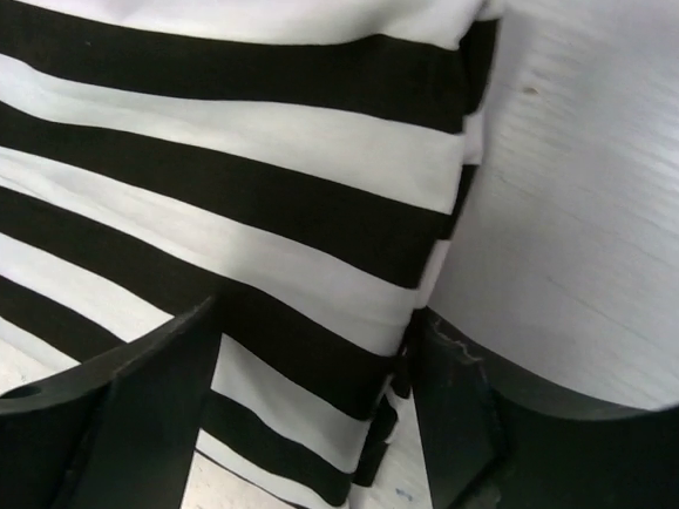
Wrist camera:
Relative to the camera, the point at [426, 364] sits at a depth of 5 in.
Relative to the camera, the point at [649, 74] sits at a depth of 4 in.
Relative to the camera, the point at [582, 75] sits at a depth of 4 in.
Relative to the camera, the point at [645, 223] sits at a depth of 4 in.
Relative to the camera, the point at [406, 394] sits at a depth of 6 in.
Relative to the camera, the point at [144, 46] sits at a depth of 5 in.
